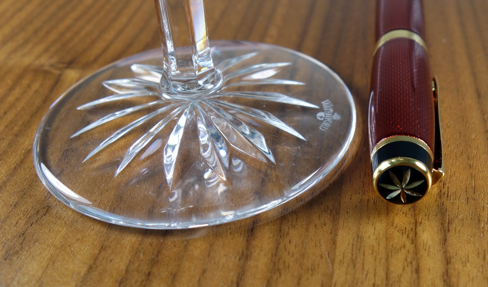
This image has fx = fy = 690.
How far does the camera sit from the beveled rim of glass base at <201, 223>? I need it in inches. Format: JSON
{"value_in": 5.8}

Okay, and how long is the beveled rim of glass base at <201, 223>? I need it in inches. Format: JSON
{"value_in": 2.8}

